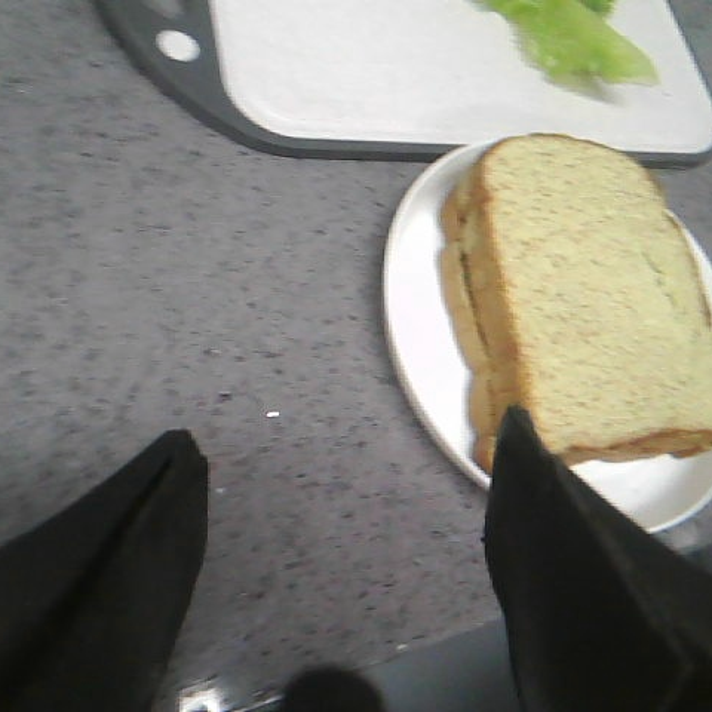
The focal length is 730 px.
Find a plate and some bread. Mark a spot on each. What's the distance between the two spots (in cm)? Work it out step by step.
Plate: pixel (659, 490), depth ≈ 30.2 cm
Bread: pixel (574, 292), depth ≈ 28.2 cm
Difference across the image ≈ 9.0 cm
Depth difference = 30.2 - 28.2 = 2.0 cm
Straight-line distance = √(difference across the image² + depth difference²) = √(9.0² + 2.0²) = 9.2 cm
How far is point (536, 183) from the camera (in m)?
0.301
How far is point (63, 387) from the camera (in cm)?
23.9
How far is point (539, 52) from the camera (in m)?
0.388
